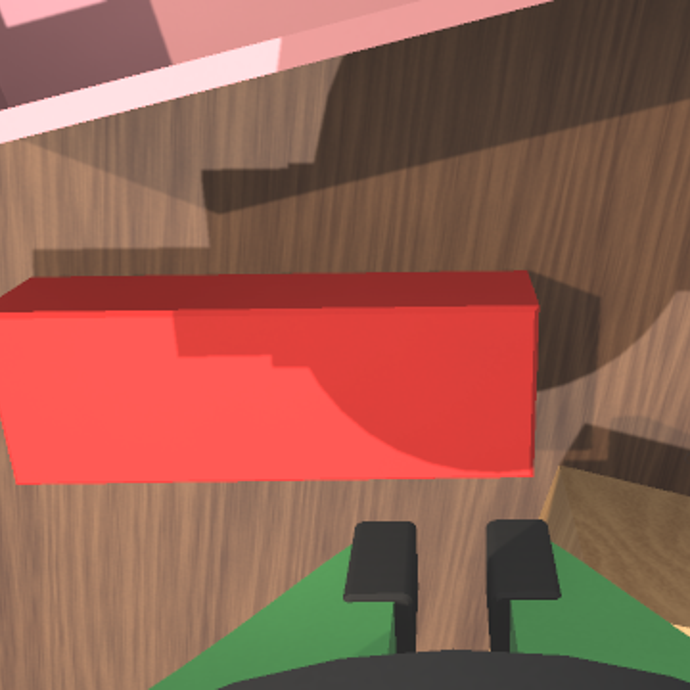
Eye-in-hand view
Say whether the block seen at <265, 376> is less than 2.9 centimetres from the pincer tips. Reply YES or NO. NO.
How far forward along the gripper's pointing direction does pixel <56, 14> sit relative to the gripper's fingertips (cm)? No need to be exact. 7 centimetres.
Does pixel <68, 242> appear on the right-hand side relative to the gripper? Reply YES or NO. NO.
